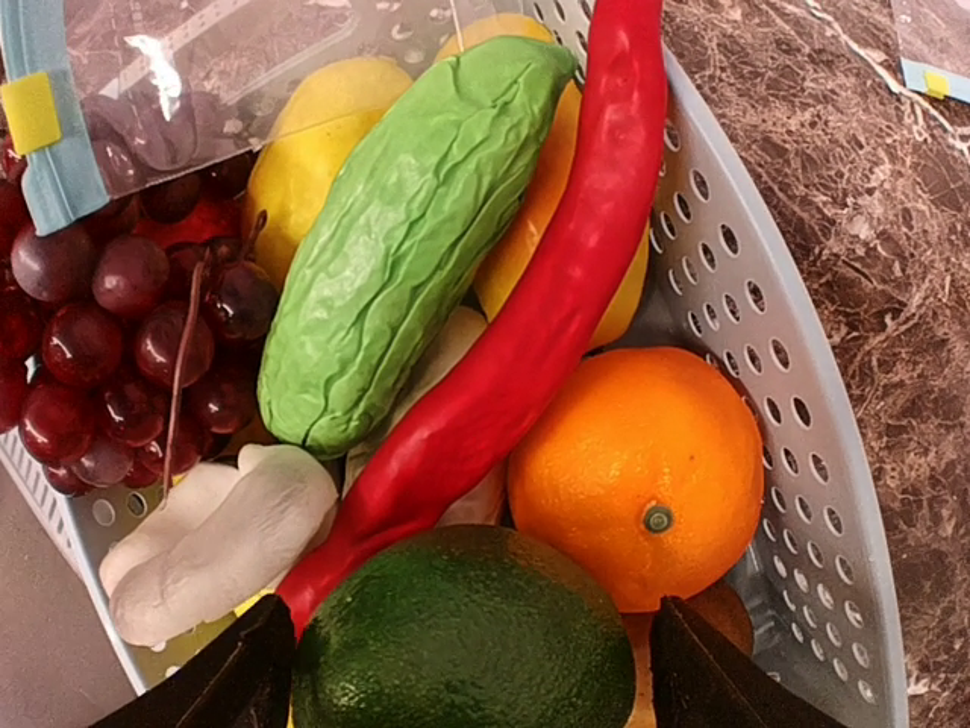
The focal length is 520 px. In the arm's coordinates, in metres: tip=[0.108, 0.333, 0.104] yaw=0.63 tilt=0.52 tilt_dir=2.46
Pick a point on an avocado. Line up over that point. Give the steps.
Avocado: at (470, 625)
Spot straight below the gripper: (473, 629)
Gap right in the picture: about 0.002 m
Gap up in the picture: about 0.011 m
Picture right, in the arm's axes = (cos(yaw), sin(yaw)) = (cos(0.63), sin(0.63)) = (0.808, 0.589)
Picture up, in the arm's axes = (-sin(yaw), cos(yaw)) = (-0.589, 0.808)
Move = gap right * picture right + gap up * picture up = 0.002 * (0.808, 0.589) + 0.011 * (-0.589, 0.808) = (-0.005, 0.010) m
New position = tip + move = (0.108, 0.333) + (-0.005, 0.010) = (0.103, 0.343) m
Length of the move = sqrt((-0.005)^2 + 0.010^2) = 0.011 m
Already lined up (within 0.02 m)? 0.011 < 0.02, so yes
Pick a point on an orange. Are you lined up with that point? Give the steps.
Orange: at (638, 476)
Spot straight below the gripper: (473, 629)
Gap right in the picture: about 0.034 m
Gap up in the picture: about 0.027 m
Picture right, in the arm's axes = (cos(yaw), sin(yaw)) = (cos(0.63), sin(0.63)) = (0.808, 0.589)
Picture up, in the arm's axes = (-sin(yaw), cos(yaw)) = (-0.589, 0.808)
Move = gap right * picture right + gap up * picture up = 0.034 * (0.808, 0.589) + 0.027 * (-0.589, 0.808) = (0.012, 0.042) m
New position = tip + move = (0.108, 0.333) + (0.012, 0.042) = (0.120, 0.375) m
Length of the move = sqrt(0.012^2 + 0.042^2) = 0.044 m
Lined up (within 0.02 m)? 0.044 >= 0.02, so no
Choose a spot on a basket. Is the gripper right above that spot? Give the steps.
Basket: at (725, 299)
Spot straight below the gripper: (473, 629)
Gap right in the picture: about 0.061 m
Gap up in the picture: about 0.070 m
Picture right, in the arm's axes = (cos(yaw), sin(yaw)) = (cos(0.63), sin(0.63)) = (0.808, 0.589)
Picture up, in the arm's axes = (-sin(yaw), cos(yaw)) = (-0.589, 0.808)
Move = gap right * picture right + gap up * picture up = 0.061 * (0.808, 0.589) + 0.070 * (-0.589, 0.808) = (0.008, 0.092) m
New position = tip + move = (0.108, 0.333) + (0.008, 0.092) = (0.116, 0.425) m
Length of the move = sqrt(0.008^2 + 0.092^2) = 0.092 m
Lined up (within 0.02 m)? 0.092 >= 0.02, so no
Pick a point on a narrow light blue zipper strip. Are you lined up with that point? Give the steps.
Narrow light blue zipper strip: at (65, 190)
Spot straight below the gripper: (473, 629)
Gap right in the picture: about -0.085 m
Gap up in the picture: about 0.090 m
Picture right, in the arm's axes = (cos(yaw), sin(yaw)) = (cos(0.63), sin(0.63)) = (0.808, 0.589)
Picture up, in the arm's axes = (-sin(yaw), cos(yaw)) = (-0.589, 0.808)
Move = gap right * picture right + gap up * picture up = -0.085 * (0.808, 0.589) + 0.090 * (-0.589, 0.808) = (-0.122, 0.023) m
New position = tip + move = (0.108, 0.333) + (-0.122, 0.023) = (-0.014, 0.356) m
Length of the move = sqrt((-0.122)^2 + 0.023^2) = 0.124 m
Lined up (within 0.02 m)? 0.124 >= 0.02, so no
